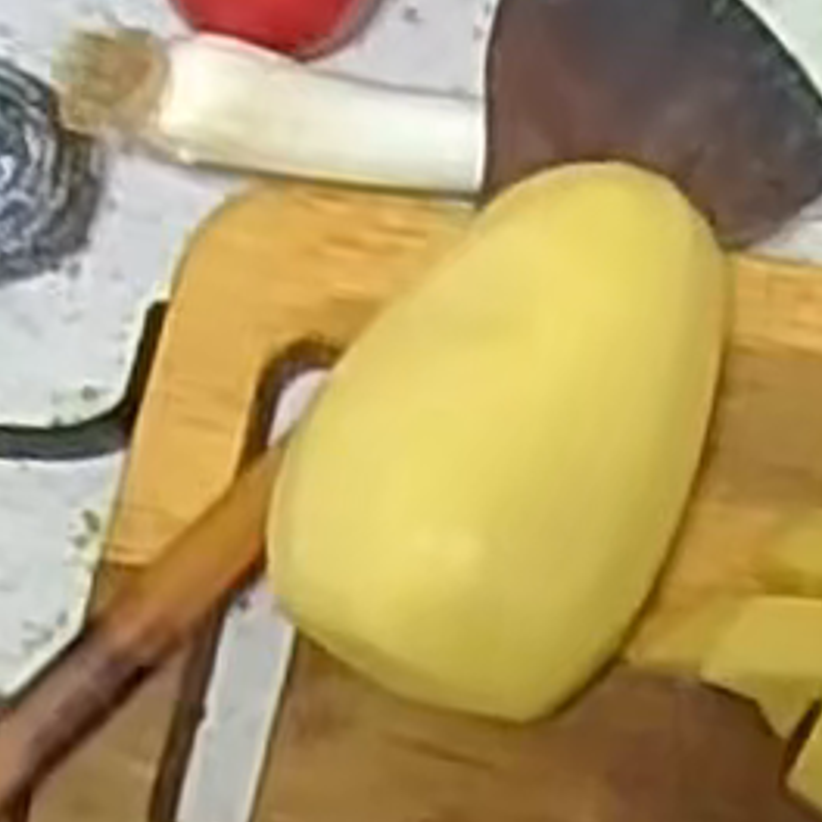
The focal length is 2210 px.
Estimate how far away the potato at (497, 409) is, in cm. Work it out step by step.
Endpoints: (646, 171), (385, 692)
Actual size: about 12.2 cm
Size in pixels = sqrt((646 - 385)^2 + (692 - 171)^2) = 583 px
Depth = focal length * actual size / size in pixels = 2210 * 12.2 / 583 = 46.2 cm
